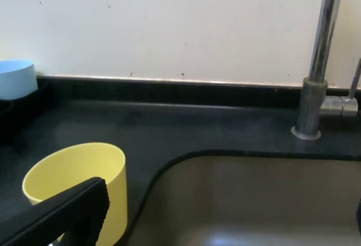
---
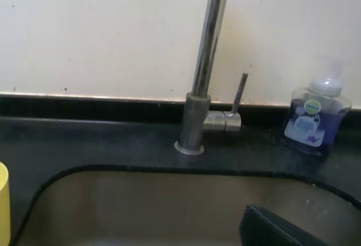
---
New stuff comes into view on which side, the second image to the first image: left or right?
left
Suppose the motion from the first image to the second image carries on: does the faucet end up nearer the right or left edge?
left
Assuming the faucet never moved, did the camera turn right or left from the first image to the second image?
right
